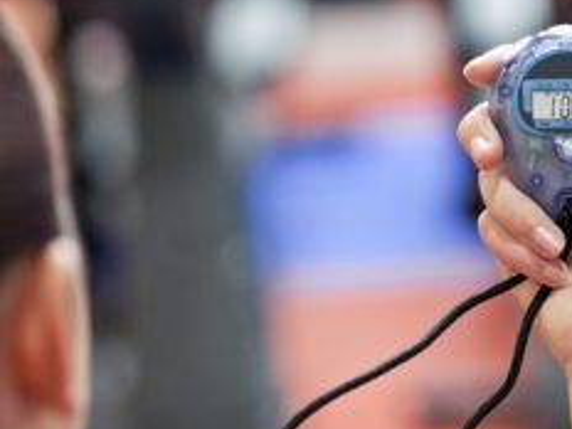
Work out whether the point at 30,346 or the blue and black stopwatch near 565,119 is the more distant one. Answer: The point at 30,346
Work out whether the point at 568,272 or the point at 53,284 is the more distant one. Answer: The point at 53,284
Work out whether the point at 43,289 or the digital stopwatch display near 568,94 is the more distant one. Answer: The point at 43,289
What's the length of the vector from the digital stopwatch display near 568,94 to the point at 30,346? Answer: ~34.6 centimeters
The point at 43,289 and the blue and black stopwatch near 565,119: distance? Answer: ~33.9 centimeters
